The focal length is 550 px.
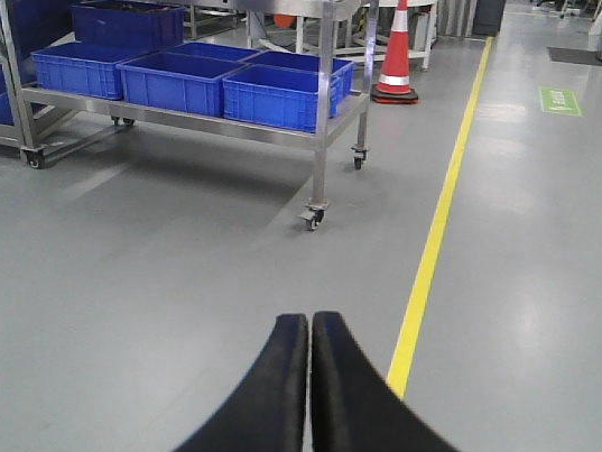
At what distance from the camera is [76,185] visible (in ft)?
8.129

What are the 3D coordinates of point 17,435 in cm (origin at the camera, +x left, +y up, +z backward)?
(65.5, -48.5, -131.0)

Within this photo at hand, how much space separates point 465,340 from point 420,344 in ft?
0.477

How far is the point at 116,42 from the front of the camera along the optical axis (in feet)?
8.387

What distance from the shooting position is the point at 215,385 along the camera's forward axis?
4.841ft

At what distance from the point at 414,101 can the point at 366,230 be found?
189.6 cm

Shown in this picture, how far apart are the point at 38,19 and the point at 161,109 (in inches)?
32.07

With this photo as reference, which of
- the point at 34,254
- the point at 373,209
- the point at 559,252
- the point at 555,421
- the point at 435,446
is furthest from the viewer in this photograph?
the point at 373,209

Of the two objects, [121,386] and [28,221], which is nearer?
[121,386]

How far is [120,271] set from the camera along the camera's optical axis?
6.264 feet

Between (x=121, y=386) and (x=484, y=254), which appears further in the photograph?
(x=484, y=254)

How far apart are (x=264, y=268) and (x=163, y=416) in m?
0.699

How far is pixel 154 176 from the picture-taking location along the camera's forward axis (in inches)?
102.07

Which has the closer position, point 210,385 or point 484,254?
point 210,385

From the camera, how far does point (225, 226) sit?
7.286 ft

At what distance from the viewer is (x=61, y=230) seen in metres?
2.126

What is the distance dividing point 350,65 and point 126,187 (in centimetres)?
111.6

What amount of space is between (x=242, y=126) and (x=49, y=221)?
2.756 ft

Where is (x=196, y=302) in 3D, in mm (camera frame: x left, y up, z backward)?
(333, -244, -1782)

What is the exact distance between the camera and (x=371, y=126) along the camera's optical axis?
11.050ft

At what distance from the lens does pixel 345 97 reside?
2.394 meters

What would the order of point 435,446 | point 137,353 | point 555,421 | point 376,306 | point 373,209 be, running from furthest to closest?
1. point 373,209
2. point 376,306
3. point 137,353
4. point 555,421
5. point 435,446

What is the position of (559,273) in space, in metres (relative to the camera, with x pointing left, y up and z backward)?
(-0.951, -0.173, -2.037)
